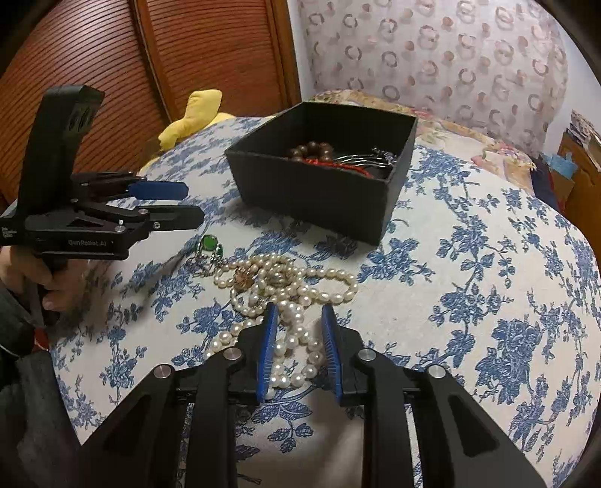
Give me the range from the camera to the spot at pixel x=323, y=383.
=> About 4.3 inches.
Guess how far the spot at pixel x=268, y=128 is from the lens.
=> About 7.6 inches.
Which has more distance from the camera: the spot at pixel x=224, y=76 or the spot at pixel x=421, y=246?
=> The spot at pixel x=224, y=76.
How far are the spot at pixel x=224, y=76 and the spot at pixel x=323, y=383 from each other?
=> About 44.6 inches.
distance from camera to the spot at pixel x=283, y=270?
=> About 5.7 inches.
Estimate the camera's range to the spot at pixel x=198, y=196.
=> About 9.0 inches.
Looking at this photo, what's the depth of the spot at pixel x=417, y=248?
=> About 6.0 inches.
